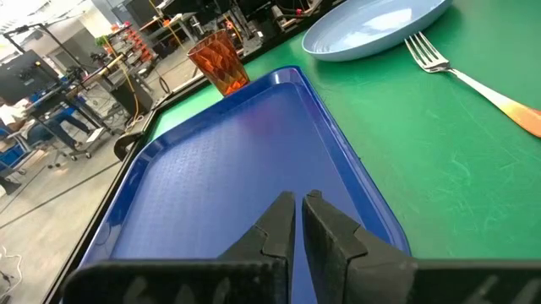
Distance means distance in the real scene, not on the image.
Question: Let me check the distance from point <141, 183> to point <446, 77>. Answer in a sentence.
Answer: Going straight from point <141, 183> to point <446, 77> covers 15.4 in.

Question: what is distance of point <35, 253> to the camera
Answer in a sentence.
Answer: The distance from the camera to point <35, 253> comes out to 83.3 in.

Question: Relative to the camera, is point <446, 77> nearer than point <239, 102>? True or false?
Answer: True.

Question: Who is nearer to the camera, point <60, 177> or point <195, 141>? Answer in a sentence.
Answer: When point <60, 177> and point <195, 141> are compared by distance to the camera, the closer is point <195, 141>.

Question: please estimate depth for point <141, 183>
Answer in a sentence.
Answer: The picture puts point <141, 183> at a depth of 15.5 in.

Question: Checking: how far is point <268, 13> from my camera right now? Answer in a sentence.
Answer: Relative to the camera, point <268, 13> sits at a depth of 24.5 in.

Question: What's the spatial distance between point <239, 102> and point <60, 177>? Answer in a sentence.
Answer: A string stretched from point <239, 102> to point <60, 177> would measure 138.2 in.

